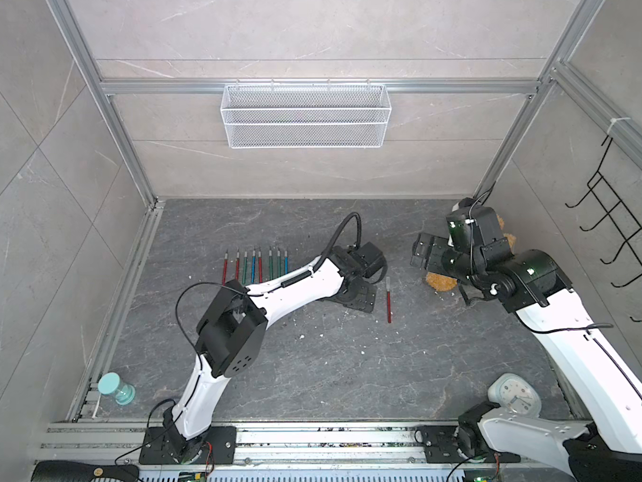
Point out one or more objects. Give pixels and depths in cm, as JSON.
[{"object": "blue carving knife", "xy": [254, 262], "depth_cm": 105.9}, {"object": "teal sand timer", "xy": [111, 383], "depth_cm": 74.8}, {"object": "white wire mesh basket", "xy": [252, 119], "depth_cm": 90.2}]
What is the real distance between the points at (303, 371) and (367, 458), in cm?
22.6
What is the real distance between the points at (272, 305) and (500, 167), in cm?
98.7
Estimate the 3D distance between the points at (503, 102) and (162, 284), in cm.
112.3
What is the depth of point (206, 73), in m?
0.922
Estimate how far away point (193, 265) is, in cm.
106.0
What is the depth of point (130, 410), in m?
0.800
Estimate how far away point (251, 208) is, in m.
1.210
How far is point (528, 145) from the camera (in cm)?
103.0
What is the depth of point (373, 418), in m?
0.794
